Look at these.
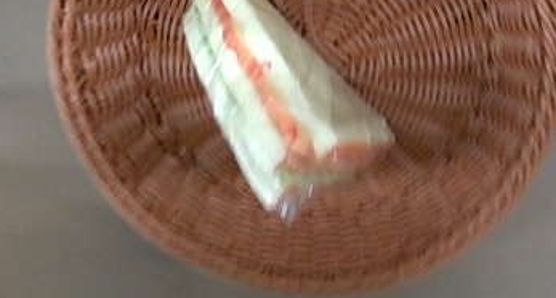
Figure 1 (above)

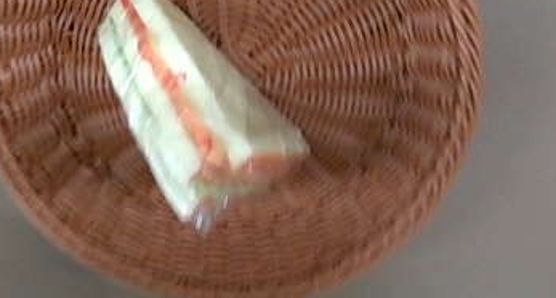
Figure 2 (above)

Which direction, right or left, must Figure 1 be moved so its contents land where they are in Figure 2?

left

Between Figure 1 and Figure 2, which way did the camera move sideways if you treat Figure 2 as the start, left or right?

left

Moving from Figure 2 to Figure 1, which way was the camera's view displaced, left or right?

left

